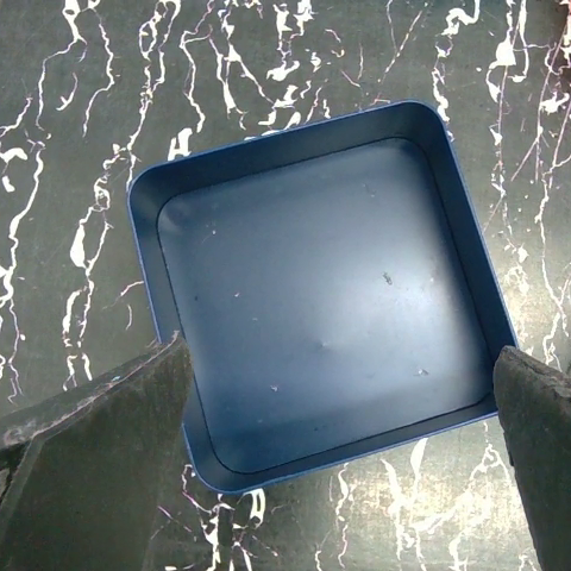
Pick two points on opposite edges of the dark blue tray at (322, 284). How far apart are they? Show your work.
Real size ≈ 19.1 cm
Edges: (160, 338), (486, 251)
Size in the image = √((486 - 160)² + (338 - 251)²) = 337 px
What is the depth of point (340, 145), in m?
0.33
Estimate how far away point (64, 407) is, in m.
0.09
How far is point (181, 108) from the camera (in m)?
0.35
